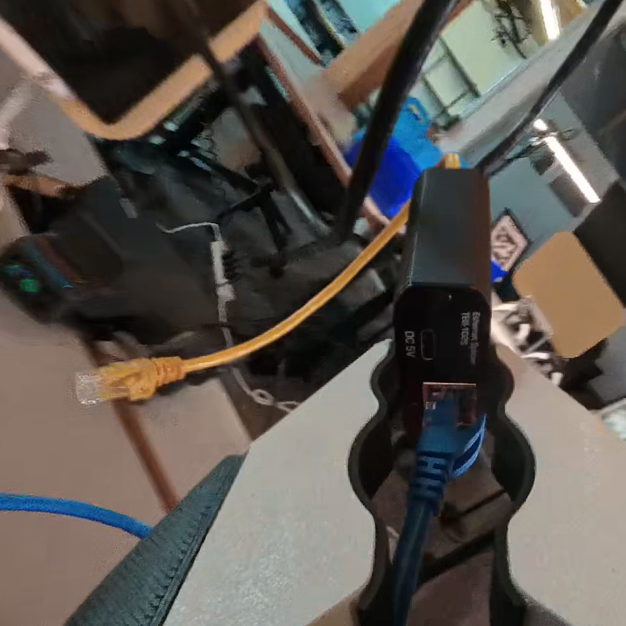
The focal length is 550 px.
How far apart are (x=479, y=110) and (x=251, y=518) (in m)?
4.38

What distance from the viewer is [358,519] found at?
79 millimetres

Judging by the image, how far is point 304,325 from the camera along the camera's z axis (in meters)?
2.41

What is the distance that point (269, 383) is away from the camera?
227.2cm

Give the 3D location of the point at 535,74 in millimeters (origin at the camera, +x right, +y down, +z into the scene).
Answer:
(1575, -1637, 3863)

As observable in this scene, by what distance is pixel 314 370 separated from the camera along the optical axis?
2466 mm

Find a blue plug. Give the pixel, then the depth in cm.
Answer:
[445, 439], 12.2 cm

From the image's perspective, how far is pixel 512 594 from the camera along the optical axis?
63 millimetres

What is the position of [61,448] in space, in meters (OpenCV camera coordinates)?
(-0.222, 0.132, 0.566)

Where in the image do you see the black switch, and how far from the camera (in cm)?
(445, 279), 11.3 cm

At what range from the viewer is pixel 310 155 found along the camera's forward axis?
2.15m

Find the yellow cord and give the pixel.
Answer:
(286, 322)

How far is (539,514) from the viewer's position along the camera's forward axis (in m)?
0.07

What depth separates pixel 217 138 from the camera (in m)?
3.15
